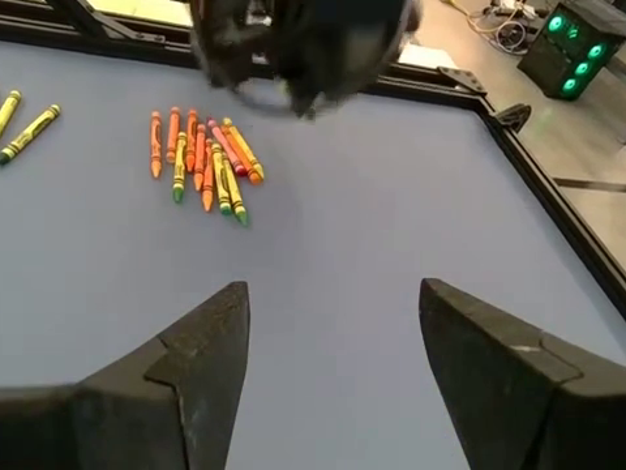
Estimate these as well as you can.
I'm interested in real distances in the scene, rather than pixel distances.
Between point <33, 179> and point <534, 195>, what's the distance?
About 51.5 centimetres apart.
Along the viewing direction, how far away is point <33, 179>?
32.5 centimetres, roughly.
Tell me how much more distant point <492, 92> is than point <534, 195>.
Point <492, 92> is 234.0 centimetres farther back.
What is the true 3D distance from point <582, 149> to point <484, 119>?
251.3 centimetres or so.
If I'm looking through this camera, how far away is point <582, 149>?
About 264.5 centimetres.
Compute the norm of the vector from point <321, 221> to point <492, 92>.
Close to 288.8 centimetres.
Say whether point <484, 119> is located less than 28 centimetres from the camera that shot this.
No.
